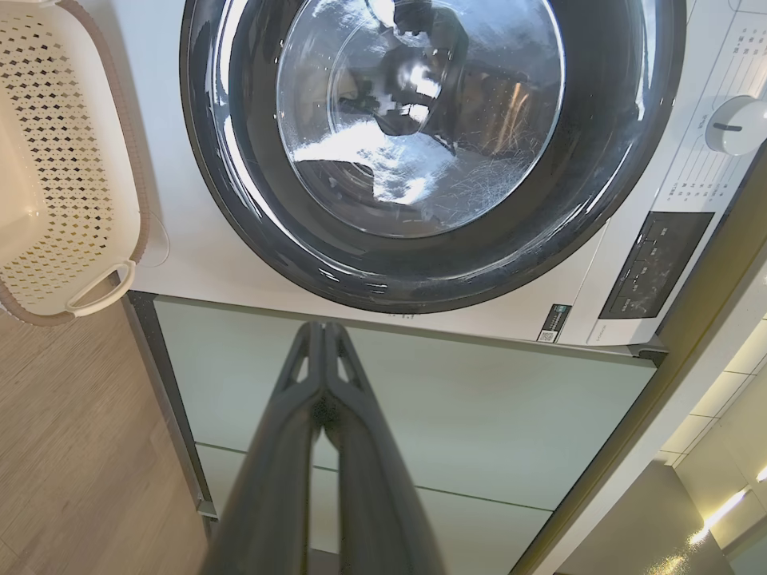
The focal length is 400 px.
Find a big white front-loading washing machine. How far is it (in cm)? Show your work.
Position in the image: (455, 164)
Edge pixels: (153, 172), (746, 172)
Span in the image = 746 - 153 = 593 px
True span: about 69.7 cm
Depth = focal length * true span / span in the image = 400 * 69.7 / 593 = 47.0 cm
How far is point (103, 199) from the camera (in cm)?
50.5
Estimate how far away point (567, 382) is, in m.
0.575
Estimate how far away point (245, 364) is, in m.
0.698
